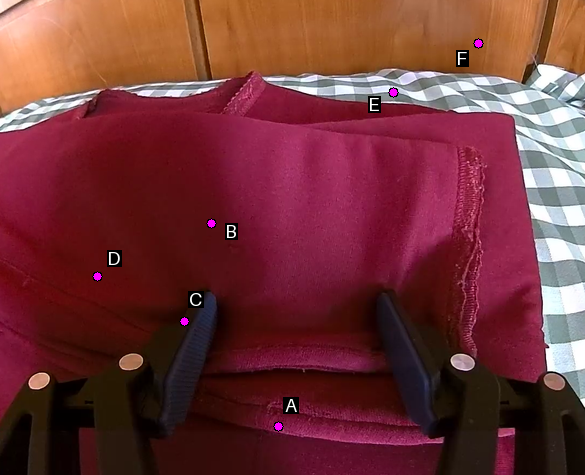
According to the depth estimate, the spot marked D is 11.8 cm from the camera.
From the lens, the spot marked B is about 12.5 cm away.
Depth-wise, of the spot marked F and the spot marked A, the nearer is the spot marked A.
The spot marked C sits 9.5 cm from the camera.
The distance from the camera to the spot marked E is 22.3 cm.
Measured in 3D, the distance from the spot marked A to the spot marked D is 8.9 cm.
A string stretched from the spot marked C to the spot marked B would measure 4.3 cm.
